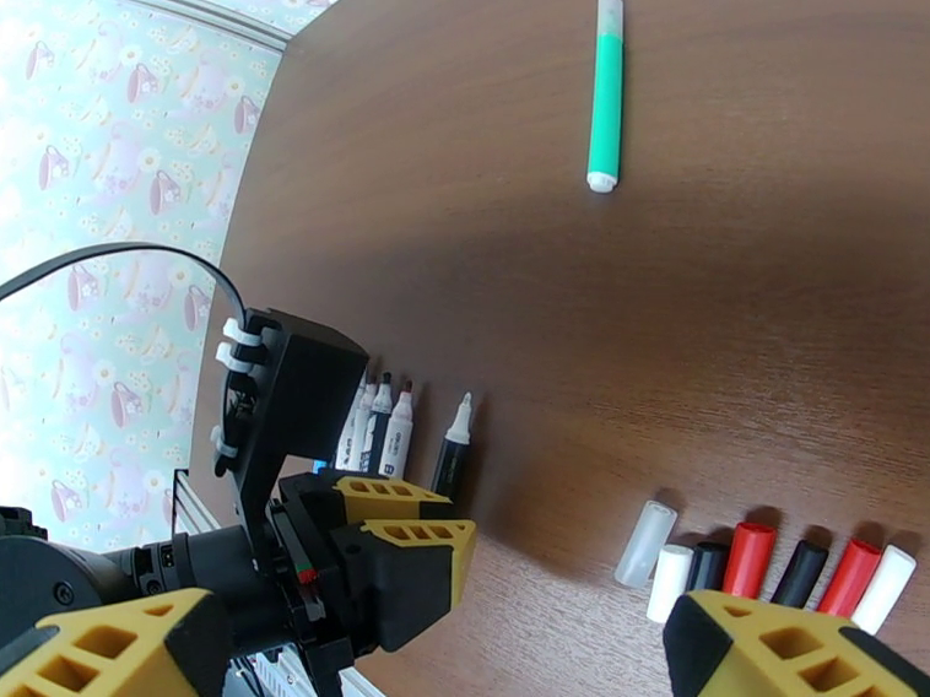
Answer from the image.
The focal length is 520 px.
How much do the fingers need to go left or right to get in line with the red cap at [755, 540]?
=> right: 4.3 inches
How much do the fingers need to go left or right to get in line with the green pen at [607, 81]?
=> right: 3.0 inches
How much do the fingers need to go left or right to get in line with the translucent white cap at [655, 522]?
=> right: 3.1 inches
How far past the fingertips, in the pointing direction, is the green pen at [607, 81]?
=> 8.6 inches
Forward distance along the gripper's pointing direction, fingertips to the red cap at [755, 540]?
=> 2.2 inches
